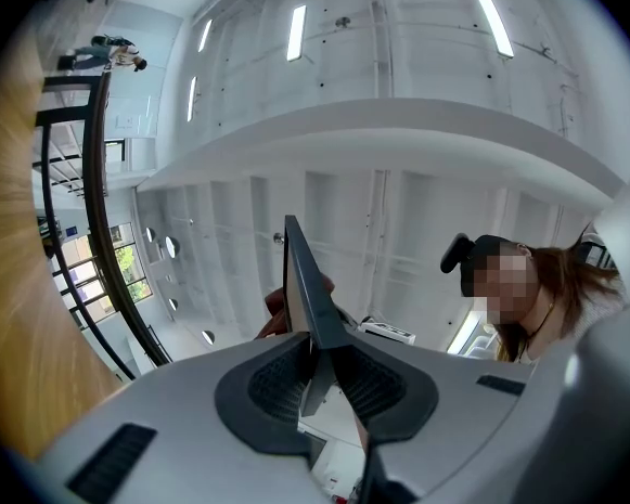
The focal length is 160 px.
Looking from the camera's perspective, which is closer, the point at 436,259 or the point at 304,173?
the point at 436,259

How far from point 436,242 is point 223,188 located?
4633 millimetres

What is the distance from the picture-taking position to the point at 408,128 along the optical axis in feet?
2.541

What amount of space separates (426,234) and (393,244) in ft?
1.655

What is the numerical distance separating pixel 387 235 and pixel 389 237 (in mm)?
45

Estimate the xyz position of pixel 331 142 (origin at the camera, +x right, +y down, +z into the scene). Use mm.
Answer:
(132, -924, 1234)

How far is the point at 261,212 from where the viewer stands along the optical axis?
137.29 inches

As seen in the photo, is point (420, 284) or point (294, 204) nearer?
point (420, 284)

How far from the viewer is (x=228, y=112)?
3.141m

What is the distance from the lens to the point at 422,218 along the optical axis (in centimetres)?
201.9

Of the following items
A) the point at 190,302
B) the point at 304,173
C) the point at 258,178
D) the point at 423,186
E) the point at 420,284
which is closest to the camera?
the point at 423,186

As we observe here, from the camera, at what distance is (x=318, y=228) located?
114.28 inches

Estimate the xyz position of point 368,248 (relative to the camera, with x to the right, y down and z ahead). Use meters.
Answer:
(0.821, -0.051, 2.471)

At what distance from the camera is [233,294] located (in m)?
4.804

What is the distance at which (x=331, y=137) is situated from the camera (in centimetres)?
110.7

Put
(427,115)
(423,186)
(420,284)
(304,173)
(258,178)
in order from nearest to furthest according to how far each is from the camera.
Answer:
1. (427,115)
2. (423,186)
3. (420,284)
4. (304,173)
5. (258,178)

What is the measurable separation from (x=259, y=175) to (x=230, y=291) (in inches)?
141.12

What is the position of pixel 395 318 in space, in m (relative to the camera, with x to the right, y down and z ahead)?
(1.415, 1.179, 2.621)

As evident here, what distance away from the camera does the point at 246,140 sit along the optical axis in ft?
4.346

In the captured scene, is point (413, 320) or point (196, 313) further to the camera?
point (196, 313)

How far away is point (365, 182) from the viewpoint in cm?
228.2

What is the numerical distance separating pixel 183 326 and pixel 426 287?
8106mm

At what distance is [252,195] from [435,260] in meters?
3.620
